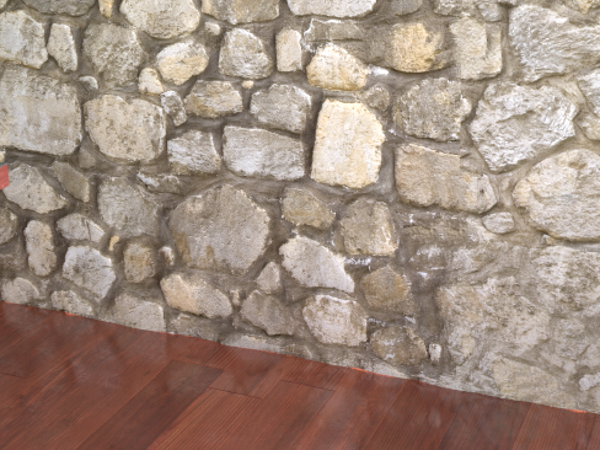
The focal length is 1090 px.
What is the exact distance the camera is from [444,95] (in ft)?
7.79

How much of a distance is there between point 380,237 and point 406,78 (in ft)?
1.28

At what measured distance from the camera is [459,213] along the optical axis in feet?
8.09

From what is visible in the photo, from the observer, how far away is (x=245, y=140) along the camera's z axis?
8.59 ft

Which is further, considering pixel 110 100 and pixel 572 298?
pixel 110 100

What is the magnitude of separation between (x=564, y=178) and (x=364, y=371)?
0.71m

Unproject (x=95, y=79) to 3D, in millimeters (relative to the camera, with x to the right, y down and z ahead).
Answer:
(-518, -367, 2722)

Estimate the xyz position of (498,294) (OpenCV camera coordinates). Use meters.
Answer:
(0.44, 0.15, 2.49)

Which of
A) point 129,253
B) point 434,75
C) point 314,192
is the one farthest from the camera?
point 129,253

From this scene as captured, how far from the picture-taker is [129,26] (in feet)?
8.62

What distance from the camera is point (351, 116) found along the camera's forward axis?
2473 millimetres

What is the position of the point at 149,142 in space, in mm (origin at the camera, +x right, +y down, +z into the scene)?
(-380, -209, 2736)

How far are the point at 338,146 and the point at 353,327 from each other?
452 mm

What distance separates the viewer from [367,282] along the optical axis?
8.57ft

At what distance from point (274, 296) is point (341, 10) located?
749mm

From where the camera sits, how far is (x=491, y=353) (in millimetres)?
2543

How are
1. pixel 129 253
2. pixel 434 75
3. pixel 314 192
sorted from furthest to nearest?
pixel 129 253 → pixel 314 192 → pixel 434 75

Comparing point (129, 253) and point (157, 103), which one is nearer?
point (157, 103)

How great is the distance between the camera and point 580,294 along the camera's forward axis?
2414 millimetres

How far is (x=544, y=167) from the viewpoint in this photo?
7.69 ft

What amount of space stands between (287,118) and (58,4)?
67 cm

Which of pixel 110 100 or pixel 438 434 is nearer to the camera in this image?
pixel 438 434

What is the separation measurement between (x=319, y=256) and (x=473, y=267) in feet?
1.23
